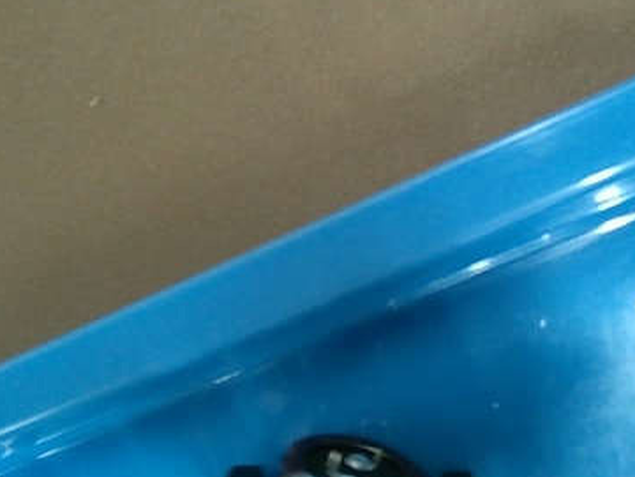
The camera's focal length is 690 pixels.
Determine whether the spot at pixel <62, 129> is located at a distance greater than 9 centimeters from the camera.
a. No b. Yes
b

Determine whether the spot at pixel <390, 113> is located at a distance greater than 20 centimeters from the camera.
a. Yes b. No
b

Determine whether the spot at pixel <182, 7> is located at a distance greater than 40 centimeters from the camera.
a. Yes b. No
b

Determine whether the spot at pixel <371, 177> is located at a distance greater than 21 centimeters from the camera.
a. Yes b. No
b

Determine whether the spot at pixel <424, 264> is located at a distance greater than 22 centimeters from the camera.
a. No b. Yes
a

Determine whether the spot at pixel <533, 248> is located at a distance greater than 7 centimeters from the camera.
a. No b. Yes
b

